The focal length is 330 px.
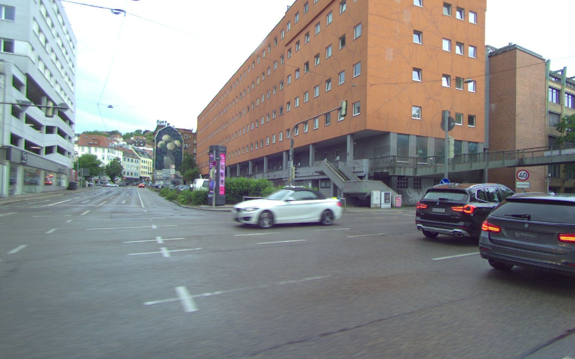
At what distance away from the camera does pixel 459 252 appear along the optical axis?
5.52 metres

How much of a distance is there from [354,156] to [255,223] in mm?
29418

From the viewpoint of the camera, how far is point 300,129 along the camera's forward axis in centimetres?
4633

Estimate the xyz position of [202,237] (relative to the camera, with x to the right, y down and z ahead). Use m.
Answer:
(-2.28, 1.48, 8.82)

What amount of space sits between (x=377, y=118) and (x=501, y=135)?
20.8 m

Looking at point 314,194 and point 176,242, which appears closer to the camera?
point 176,242

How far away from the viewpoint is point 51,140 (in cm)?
4705

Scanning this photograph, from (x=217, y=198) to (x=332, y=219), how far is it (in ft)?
50.2

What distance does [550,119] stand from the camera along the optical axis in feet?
194

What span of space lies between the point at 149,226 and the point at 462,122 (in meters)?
38.9

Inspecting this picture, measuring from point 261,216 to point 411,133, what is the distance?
2839 cm

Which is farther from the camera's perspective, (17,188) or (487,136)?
(487,136)

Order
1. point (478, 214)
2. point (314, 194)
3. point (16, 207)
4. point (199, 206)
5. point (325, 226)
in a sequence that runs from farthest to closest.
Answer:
point (199, 206)
point (16, 207)
point (314, 194)
point (325, 226)
point (478, 214)

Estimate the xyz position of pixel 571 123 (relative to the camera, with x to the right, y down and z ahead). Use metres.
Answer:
(43.18, -8.25, 52.40)

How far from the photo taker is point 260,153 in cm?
6039

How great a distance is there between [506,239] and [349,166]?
30467mm

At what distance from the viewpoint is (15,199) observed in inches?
1044

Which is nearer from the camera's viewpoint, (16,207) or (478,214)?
(478,214)

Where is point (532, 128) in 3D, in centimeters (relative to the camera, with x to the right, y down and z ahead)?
(3243, -645, 4549)

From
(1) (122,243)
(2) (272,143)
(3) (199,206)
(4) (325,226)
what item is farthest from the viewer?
(2) (272,143)

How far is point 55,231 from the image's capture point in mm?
9680

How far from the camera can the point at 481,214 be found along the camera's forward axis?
529 centimetres

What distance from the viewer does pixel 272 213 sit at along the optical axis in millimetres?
11967
